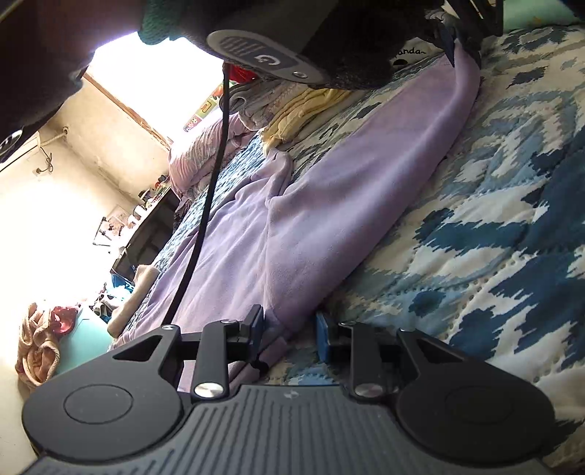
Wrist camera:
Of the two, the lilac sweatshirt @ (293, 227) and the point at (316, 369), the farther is the lilac sweatshirt @ (293, 227).
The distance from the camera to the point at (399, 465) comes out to 1.3 inches.
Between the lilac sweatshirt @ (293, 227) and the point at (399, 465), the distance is 6.8 inches.
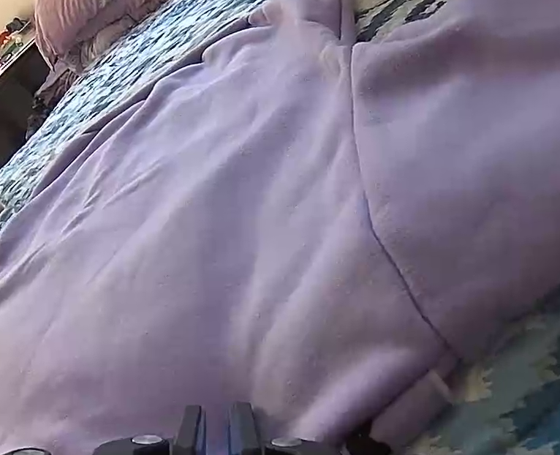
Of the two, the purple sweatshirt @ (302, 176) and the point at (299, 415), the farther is the purple sweatshirt @ (302, 176).
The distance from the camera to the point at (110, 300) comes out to 8.9 inches.
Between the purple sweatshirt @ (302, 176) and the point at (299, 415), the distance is 3.8 inches.
